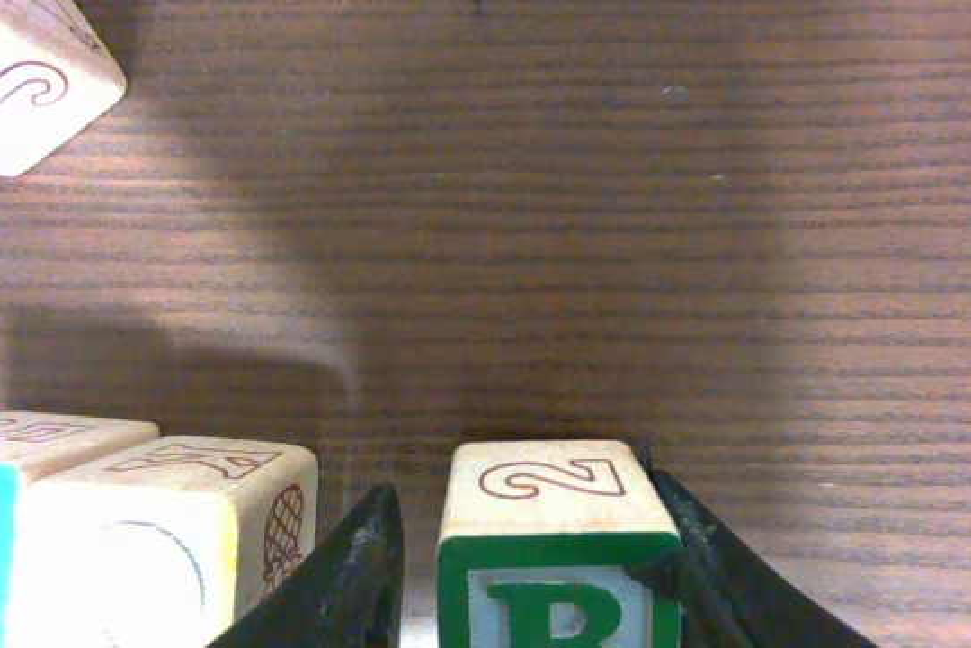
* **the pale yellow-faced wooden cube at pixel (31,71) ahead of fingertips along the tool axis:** 2.5 centimetres
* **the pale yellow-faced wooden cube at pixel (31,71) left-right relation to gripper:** left
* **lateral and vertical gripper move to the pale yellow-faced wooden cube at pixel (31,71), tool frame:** left by 7.4 centimetres; up by 6.9 centimetres
